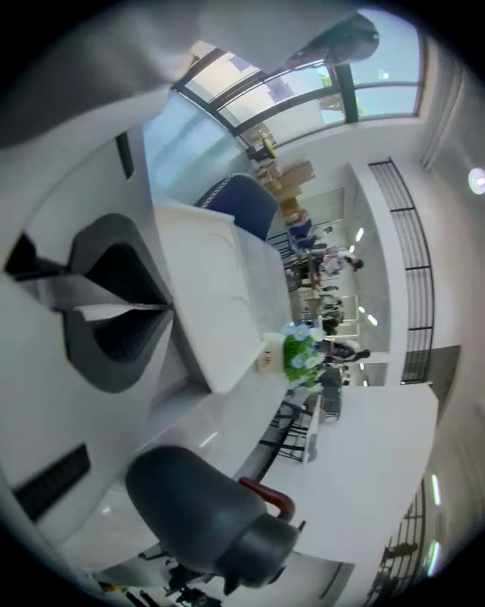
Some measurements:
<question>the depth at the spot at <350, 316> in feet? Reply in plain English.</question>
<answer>The camera is 13.8 ft from the spot at <350, 316>.</answer>
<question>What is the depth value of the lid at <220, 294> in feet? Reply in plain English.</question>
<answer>Its depth is about 0.7 ft.</answer>
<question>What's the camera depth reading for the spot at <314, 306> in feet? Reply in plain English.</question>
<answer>That's 12.7 ft.</answer>
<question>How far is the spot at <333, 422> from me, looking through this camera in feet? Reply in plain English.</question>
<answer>The spot at <333, 422> sits about 7.7 ft away.</answer>
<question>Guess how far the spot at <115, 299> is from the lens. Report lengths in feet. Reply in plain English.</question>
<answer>Roughly 0.5 ft from the viewpoint.</answer>
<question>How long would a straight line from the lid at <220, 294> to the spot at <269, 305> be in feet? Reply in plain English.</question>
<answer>It's about 1.1 ft.</answer>
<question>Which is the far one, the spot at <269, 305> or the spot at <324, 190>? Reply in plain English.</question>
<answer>The spot at <324, 190> is further away.</answer>
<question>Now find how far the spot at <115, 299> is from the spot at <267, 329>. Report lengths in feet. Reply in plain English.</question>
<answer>Around 1.4 ft.</answer>
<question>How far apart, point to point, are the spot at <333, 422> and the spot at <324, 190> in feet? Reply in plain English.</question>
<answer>Roughly 21.4 ft.</answer>
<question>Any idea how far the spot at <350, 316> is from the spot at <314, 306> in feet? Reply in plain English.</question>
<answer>I get 5.5 ft.</answer>
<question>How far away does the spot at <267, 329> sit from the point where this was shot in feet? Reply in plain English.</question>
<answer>About 1.6 ft.</answer>
